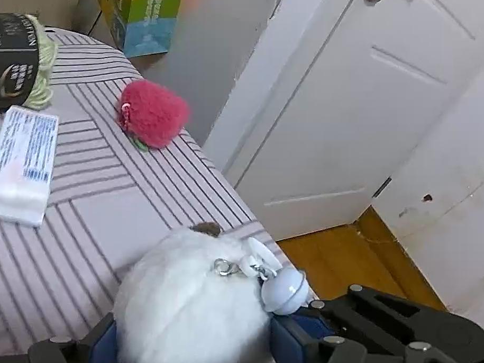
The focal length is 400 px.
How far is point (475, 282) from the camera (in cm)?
119.3
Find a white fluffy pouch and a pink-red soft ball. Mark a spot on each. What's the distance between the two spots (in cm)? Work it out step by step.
White fluffy pouch: at (191, 326), depth ≈ 13.7 cm
Pink-red soft ball: at (156, 114), depth ≈ 30.2 cm
Offset across the image ≈ 12.9 cm
Depth offset = 30.2 - 13.7 = 16.5 cm
Total distance = √(offset across the image² + depth offset²) = √(12.9² + 16.5²) = 20.9 cm
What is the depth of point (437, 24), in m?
0.72
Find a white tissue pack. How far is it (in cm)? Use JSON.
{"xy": [15, 192], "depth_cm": 21.2}
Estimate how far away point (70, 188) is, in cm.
25.7
